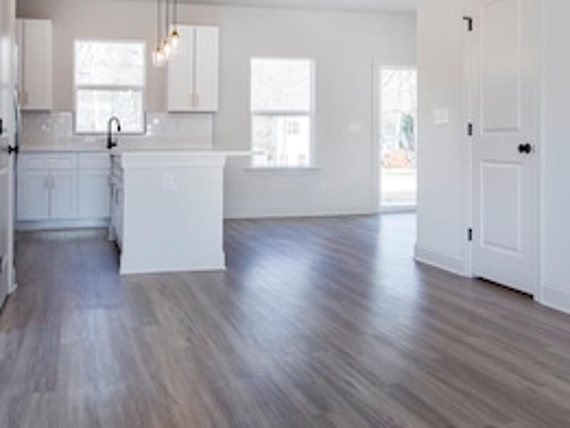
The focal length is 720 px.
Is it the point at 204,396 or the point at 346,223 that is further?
the point at 346,223

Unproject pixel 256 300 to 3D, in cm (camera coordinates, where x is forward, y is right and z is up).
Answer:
(466, -19, -57)

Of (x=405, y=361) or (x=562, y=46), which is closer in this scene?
(x=405, y=361)

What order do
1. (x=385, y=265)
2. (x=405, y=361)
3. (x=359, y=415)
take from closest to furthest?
(x=359, y=415) < (x=405, y=361) < (x=385, y=265)

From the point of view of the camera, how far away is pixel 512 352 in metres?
3.48

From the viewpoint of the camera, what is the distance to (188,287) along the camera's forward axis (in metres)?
5.08

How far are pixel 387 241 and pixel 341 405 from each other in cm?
484

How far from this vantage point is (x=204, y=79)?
9.00 meters

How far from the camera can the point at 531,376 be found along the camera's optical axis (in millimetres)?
3103

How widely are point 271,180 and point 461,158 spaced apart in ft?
14.8

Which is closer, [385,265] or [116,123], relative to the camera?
[385,265]

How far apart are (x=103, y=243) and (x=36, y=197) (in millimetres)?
1565

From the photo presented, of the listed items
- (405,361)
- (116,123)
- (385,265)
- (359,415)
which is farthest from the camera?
(116,123)

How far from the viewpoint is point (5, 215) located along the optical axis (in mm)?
4642

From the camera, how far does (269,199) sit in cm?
970

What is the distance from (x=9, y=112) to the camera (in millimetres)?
4810

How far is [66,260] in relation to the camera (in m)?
6.24

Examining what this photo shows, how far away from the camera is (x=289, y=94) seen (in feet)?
32.0

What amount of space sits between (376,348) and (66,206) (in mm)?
5912

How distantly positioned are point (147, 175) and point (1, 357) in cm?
253

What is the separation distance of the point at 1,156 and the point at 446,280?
10.4 ft

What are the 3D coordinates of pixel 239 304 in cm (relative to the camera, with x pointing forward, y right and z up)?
(453, -29, -58)

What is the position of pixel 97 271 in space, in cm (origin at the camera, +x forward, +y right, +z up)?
(570, -150, -47)
